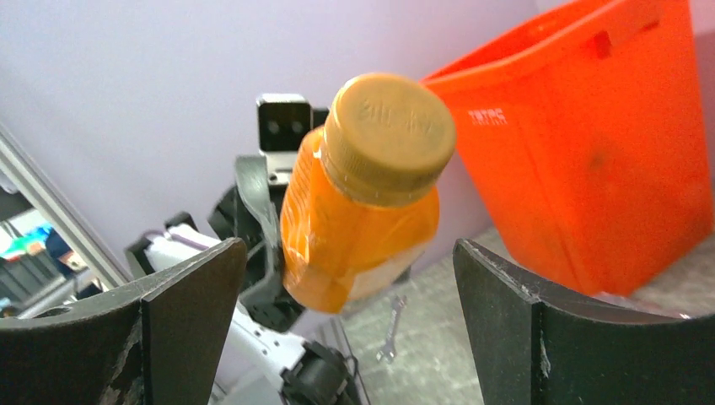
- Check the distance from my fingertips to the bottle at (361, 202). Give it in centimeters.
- Approx. 3.9cm.
